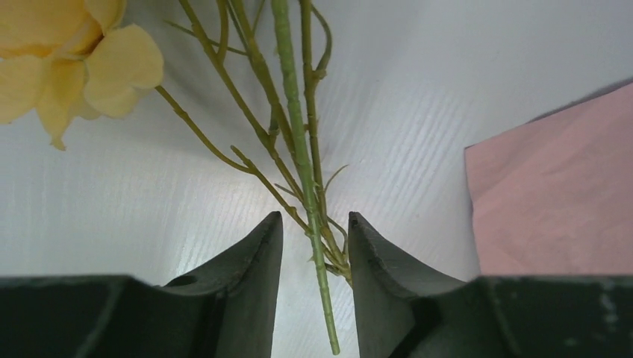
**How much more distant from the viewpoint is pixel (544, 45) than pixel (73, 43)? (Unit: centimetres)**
7.4 cm

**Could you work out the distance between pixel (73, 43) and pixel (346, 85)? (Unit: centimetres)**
10.1 cm

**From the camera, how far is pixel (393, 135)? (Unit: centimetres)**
16.8 cm

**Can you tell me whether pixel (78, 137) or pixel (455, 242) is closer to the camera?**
Pixel (78, 137)

